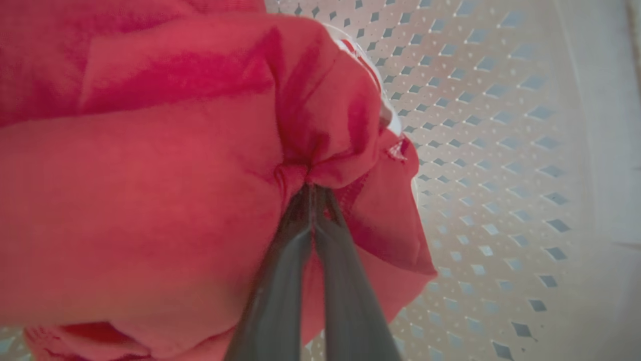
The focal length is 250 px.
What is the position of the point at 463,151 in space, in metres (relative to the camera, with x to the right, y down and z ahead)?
(0.091, -0.014, 0.153)

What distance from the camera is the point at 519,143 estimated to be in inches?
4.75

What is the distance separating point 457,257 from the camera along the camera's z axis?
158mm

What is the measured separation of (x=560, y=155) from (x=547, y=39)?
0.050 metres

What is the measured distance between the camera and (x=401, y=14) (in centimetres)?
13.6

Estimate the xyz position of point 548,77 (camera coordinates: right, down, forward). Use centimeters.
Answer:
(9.5, -4.0, 9.7)

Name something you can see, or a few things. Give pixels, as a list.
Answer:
- red clothes (175,175)

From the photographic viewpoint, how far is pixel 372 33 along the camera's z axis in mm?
155

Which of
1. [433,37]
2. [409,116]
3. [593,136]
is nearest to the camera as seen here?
[593,136]

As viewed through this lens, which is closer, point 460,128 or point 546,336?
point 546,336

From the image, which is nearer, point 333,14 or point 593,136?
point 593,136

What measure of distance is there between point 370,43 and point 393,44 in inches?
0.64

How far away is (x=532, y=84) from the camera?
0.104 meters

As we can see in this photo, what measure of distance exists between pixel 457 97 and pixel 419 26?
0.045m

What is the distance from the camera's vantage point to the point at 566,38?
0.085m

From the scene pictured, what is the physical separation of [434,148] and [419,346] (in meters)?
0.124

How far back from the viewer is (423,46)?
0.139m

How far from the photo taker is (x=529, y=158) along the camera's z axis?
0.119m
